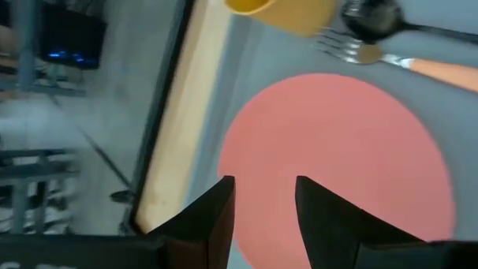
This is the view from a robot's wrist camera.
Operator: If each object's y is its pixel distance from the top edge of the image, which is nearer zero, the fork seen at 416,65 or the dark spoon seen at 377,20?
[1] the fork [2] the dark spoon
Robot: [2] the dark spoon
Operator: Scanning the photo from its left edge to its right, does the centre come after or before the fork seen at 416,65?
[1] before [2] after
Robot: [1] before
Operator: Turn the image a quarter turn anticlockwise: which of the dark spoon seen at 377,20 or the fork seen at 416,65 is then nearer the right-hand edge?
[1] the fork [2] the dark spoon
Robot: [1] the fork
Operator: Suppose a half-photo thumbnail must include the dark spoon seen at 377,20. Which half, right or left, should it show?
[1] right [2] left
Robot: [1] right
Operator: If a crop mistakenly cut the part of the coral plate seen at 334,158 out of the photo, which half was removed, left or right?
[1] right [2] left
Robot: [1] right
